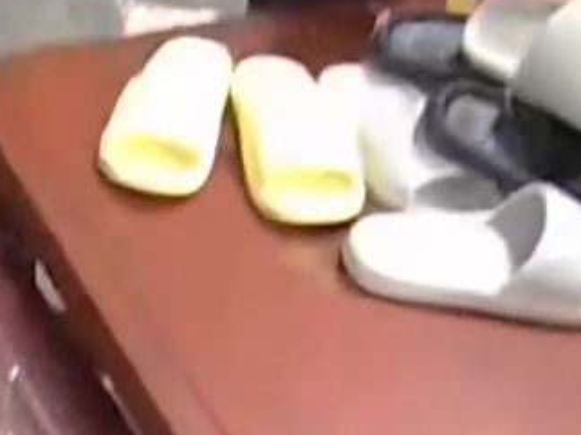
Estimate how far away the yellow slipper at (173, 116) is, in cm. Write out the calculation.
Edge pixels: (181, 35), (147, 195)
Actual span across the line of sight ≈ 16.2 cm
Span in pixels = √((181 − 147)² + (195 − 35)²) = 164 px
Focal length ≈ 1090 px
Distance = focal length × actual span / span in pixels = 1090 × 16.2 / 164 = 107.7 cm
